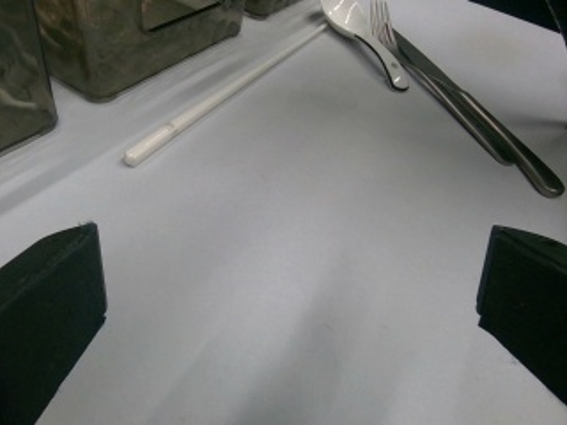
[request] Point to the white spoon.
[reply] (360, 27)
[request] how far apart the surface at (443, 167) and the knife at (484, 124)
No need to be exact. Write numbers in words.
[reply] Seven centimetres.
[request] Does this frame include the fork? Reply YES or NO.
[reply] YES.
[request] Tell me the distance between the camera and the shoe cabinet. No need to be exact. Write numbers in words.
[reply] Not found.
